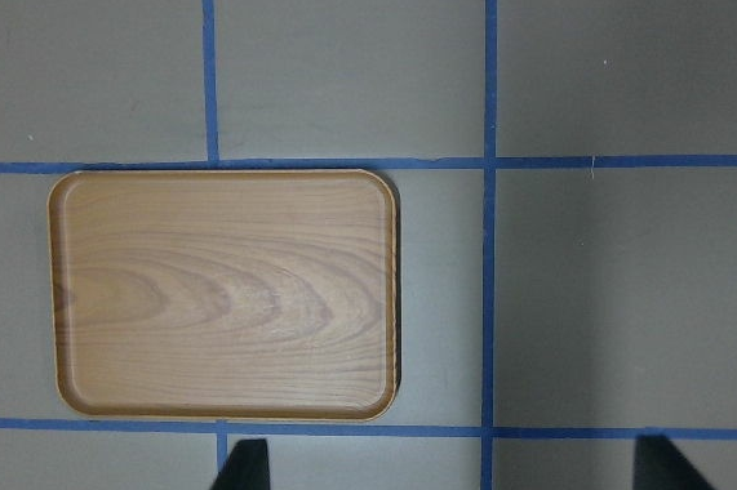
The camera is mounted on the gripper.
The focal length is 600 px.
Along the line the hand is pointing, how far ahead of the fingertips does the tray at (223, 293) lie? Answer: 37.3 cm
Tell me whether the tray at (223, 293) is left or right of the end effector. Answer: Left
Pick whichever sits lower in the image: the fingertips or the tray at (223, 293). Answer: The fingertips
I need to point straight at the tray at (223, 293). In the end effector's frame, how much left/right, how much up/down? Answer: Left: 17.1 cm; down: 3.3 cm
